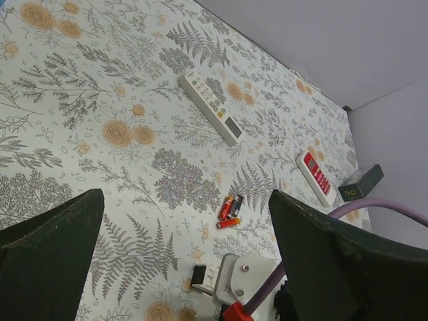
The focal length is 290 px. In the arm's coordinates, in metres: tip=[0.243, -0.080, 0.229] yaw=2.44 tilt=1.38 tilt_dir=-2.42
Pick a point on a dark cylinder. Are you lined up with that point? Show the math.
Dark cylinder: at (231, 212)
Going straight down, the gripper lands at: (65, 248)
Error right in the picture ≈ 0.234 m
Error up in the picture ≈ 0.078 m
Picture right, in the arm's axes = (cos(yaw), sin(yaw)) = (cos(2.44), sin(2.44)) = (-0.764, 0.645)
Picture up, in the arm's axes = (-sin(yaw), cos(yaw)) = (-0.645, -0.764)
Move = error right × picture right + error up × picture up = 0.234 × (-0.764, 0.645) + 0.078 × (-0.645, -0.764) = (-0.229, 0.091) m
New position = tip + move = (0.243, -0.080) + (-0.229, 0.091) = (0.014, 0.011) m
Distance to move = √((-0.229)² + 0.091²) = 0.246 m
Lined up (within 0.02 m)? 0.246 ≥ 0.02, so no
